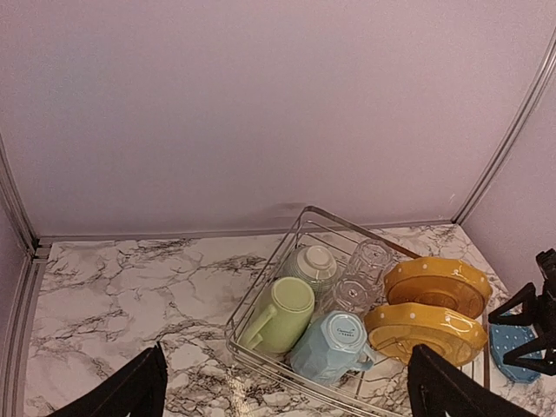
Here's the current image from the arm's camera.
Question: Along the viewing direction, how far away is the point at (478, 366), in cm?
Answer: 45.5

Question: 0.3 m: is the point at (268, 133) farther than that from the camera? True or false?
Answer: True

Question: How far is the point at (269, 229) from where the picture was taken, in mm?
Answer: 641

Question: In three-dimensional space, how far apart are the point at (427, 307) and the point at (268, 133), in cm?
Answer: 36.6

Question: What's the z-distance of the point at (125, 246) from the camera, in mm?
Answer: 505

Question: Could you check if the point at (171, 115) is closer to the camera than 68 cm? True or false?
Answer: True

